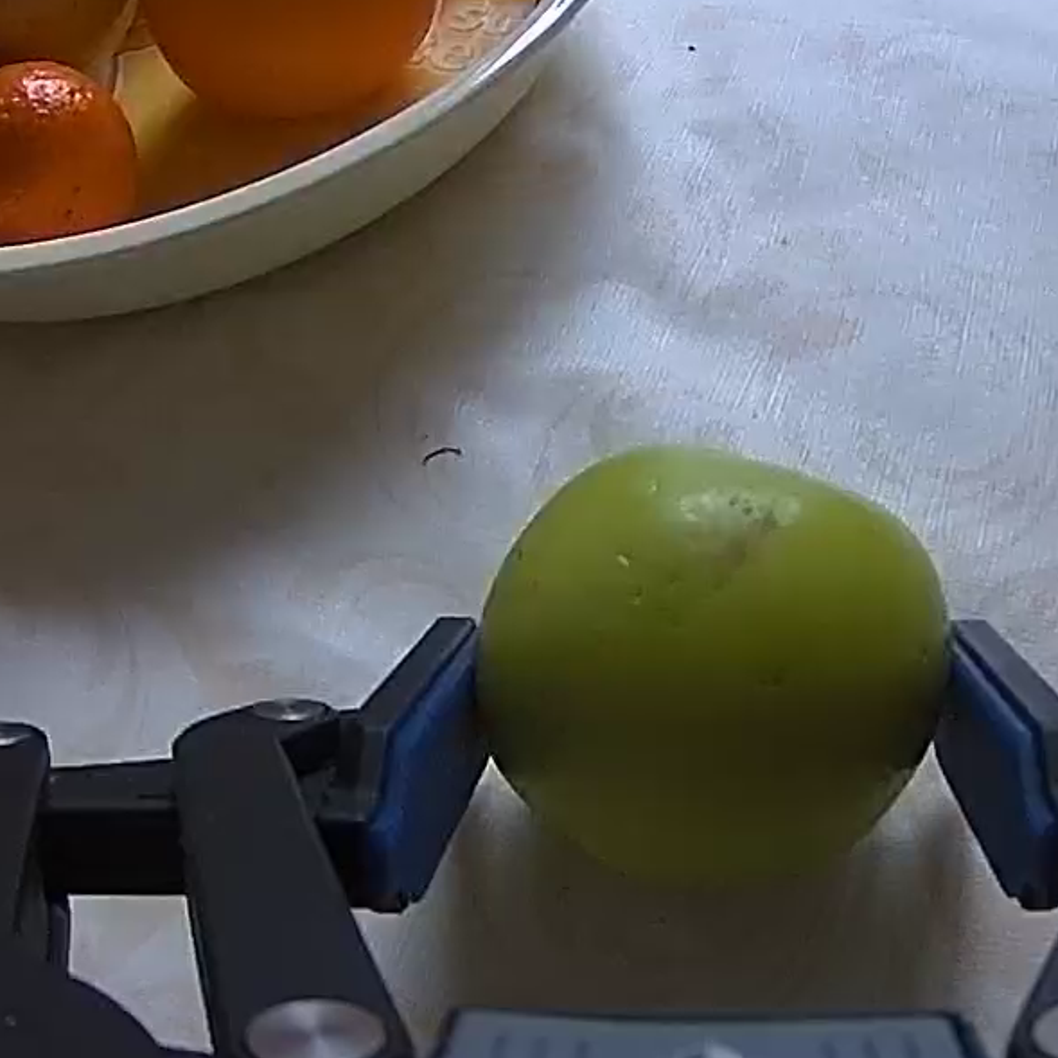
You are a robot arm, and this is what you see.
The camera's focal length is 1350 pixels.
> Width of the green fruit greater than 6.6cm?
No.
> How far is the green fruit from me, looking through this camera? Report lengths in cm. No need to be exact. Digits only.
11
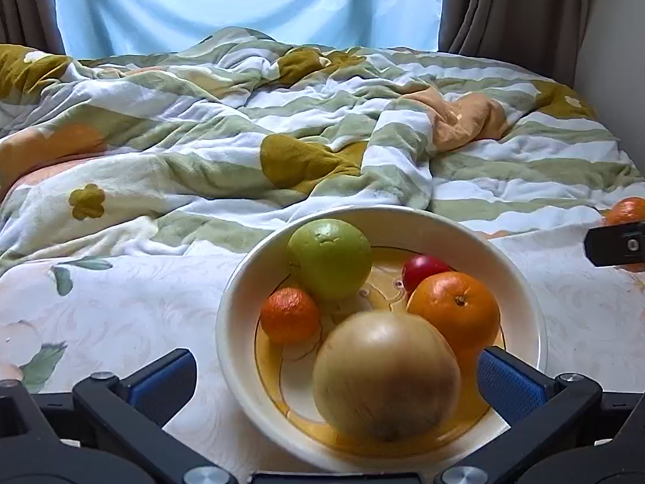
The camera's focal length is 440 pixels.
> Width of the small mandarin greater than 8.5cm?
No.
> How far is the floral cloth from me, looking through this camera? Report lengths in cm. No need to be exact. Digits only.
29
